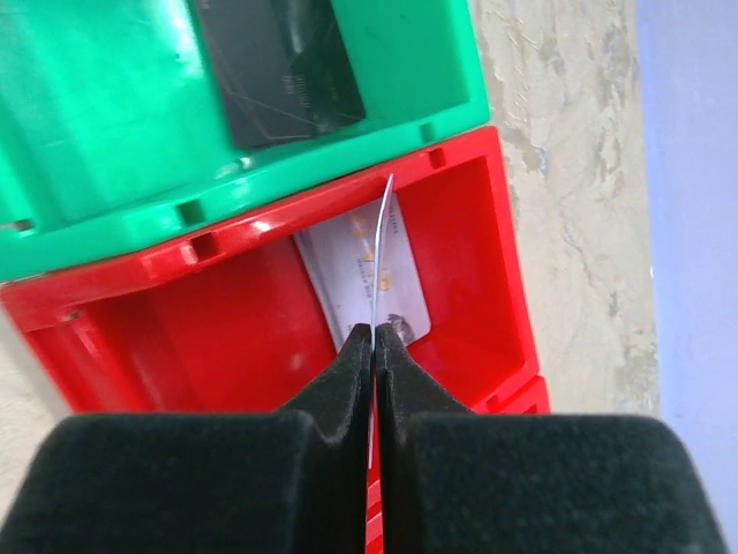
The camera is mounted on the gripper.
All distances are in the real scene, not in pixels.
**what is distance between the spot at (x=22, y=212) and the spot at (x=255, y=336)
Round it. Use a full sentence.**
The real-world distance between the spot at (x=22, y=212) and the spot at (x=255, y=336) is approximately 11cm.

**what is distance between the spot at (x=238, y=292) and the spot at (x=456, y=66)
Round it. Use a full sentence.**
The real-world distance between the spot at (x=238, y=292) and the spot at (x=456, y=66) is approximately 13cm.

**what is distance between the spot at (x=499, y=43) and the spot at (x=713, y=435)
Round it. Use a full sentence.**
The real-world distance between the spot at (x=499, y=43) and the spot at (x=713, y=435) is approximately 44cm.

**Quick one: depth of the spot at (x=46, y=227)? Round it. Use a full sentence.**
The distance from the camera to the spot at (x=46, y=227) is 14cm.

